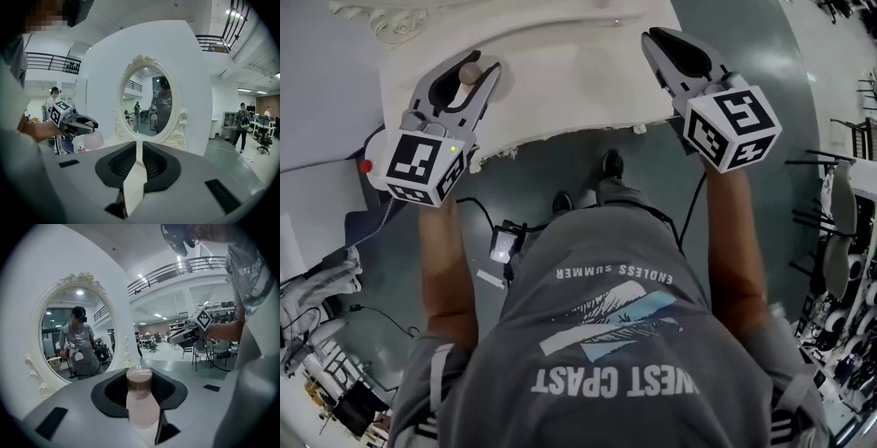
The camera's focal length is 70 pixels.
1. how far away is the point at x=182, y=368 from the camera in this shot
~1.63 meters
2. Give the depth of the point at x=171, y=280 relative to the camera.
~1.56 meters
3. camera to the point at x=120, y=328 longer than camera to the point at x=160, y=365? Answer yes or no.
No
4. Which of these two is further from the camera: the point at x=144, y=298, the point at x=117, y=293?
The point at x=144, y=298
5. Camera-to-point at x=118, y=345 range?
~0.45 meters
